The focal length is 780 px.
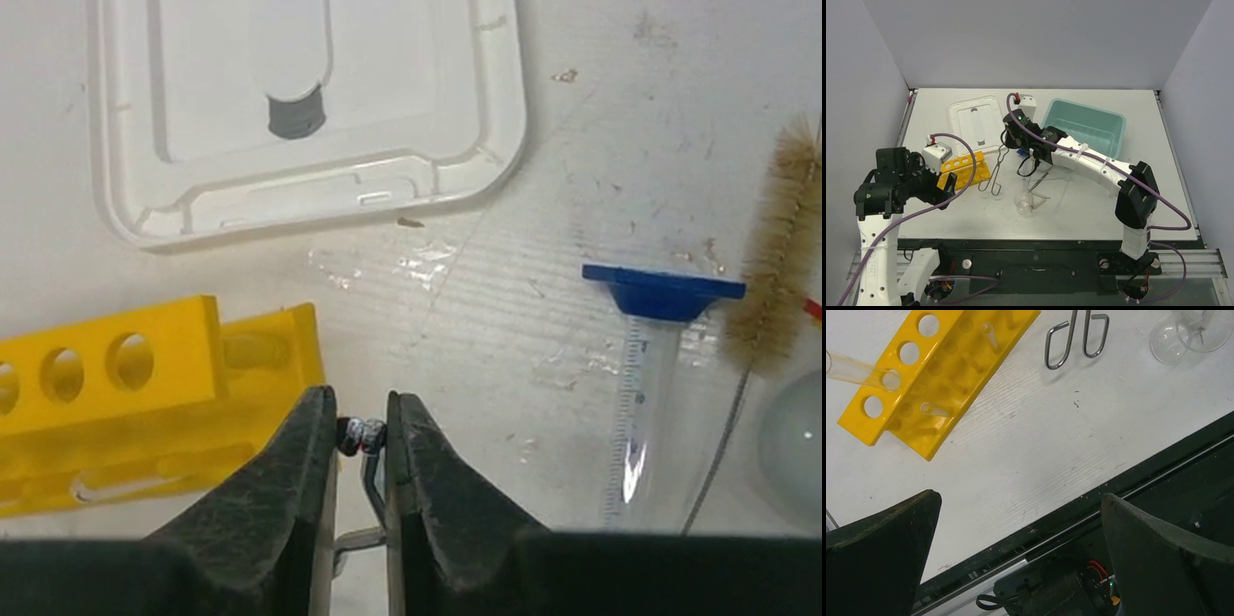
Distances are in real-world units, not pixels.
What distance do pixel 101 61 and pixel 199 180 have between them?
9.1 centimetres

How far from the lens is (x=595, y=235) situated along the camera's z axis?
32.9cm

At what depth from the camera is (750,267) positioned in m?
0.31

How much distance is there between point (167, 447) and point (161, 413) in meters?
0.02

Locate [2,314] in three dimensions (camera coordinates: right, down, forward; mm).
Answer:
(-224, 3, 416)

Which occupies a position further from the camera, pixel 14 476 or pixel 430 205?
pixel 14 476

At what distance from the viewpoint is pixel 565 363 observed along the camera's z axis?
1.078 feet

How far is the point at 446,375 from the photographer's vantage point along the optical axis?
13.50 inches

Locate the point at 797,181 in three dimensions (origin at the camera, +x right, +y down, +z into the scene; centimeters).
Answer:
(14.9, -4.9, 30.6)

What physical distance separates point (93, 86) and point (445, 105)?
7.60 inches

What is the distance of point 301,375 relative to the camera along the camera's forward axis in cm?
34.8

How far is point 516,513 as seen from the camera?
3.44 inches

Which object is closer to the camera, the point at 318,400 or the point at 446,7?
the point at 318,400

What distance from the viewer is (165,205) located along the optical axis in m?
0.38

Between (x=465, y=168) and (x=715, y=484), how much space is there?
0.541 feet

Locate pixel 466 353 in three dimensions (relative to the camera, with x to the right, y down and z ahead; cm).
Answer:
(2.4, 2.0, 34.1)

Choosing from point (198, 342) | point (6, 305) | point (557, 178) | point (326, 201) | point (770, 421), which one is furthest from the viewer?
point (6, 305)

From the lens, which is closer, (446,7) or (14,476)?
(446,7)

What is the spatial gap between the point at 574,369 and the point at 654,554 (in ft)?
0.98

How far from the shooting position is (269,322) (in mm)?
354

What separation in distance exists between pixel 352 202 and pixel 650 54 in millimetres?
142

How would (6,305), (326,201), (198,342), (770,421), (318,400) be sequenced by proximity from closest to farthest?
(318,400)
(198,342)
(770,421)
(326,201)
(6,305)

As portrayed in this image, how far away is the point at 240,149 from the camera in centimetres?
37.7
